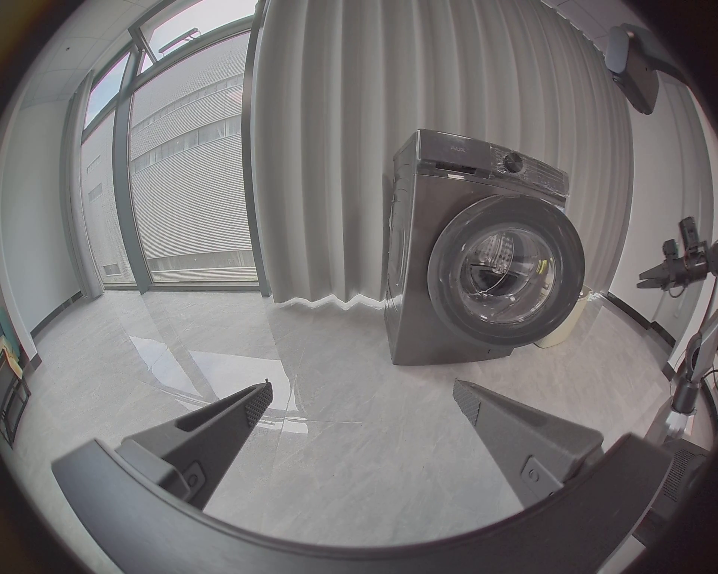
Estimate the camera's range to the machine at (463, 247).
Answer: Around 525 mm
